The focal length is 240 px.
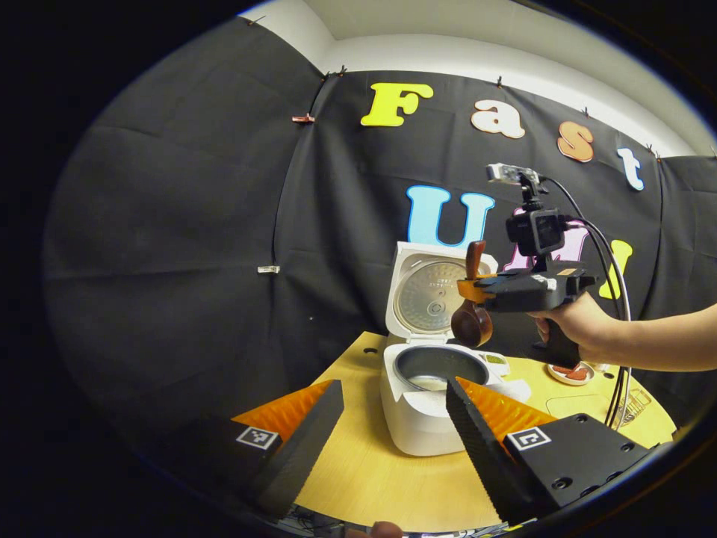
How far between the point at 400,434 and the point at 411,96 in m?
1.26

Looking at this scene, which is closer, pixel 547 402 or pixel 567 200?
pixel 547 402

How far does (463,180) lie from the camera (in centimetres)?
77.1

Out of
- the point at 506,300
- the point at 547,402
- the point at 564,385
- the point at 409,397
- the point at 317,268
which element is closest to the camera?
the point at 506,300

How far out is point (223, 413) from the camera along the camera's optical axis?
2.238ft

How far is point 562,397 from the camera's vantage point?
1.338 ft

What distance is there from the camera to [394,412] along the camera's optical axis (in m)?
0.33

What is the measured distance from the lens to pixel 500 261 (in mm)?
771

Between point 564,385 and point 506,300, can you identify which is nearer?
point 506,300

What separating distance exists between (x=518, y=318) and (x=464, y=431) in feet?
2.89

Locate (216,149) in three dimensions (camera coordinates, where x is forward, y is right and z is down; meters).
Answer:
(0.564, -0.465, -0.420)

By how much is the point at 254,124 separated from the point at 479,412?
98.5cm

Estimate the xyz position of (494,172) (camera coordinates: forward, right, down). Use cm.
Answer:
(25.3, 17.3, -14.7)

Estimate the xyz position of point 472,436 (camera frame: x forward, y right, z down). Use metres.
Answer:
(0.075, 0.049, 0.089)

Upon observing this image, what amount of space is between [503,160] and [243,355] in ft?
4.37

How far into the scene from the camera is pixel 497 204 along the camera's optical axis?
2.451ft

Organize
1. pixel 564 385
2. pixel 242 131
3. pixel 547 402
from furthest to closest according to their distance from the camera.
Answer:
pixel 242 131
pixel 564 385
pixel 547 402

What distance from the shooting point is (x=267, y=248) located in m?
0.89

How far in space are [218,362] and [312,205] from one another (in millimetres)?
777

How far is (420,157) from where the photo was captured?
0.80 meters

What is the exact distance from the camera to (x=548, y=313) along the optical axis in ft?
0.63

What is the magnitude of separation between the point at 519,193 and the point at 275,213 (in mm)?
954
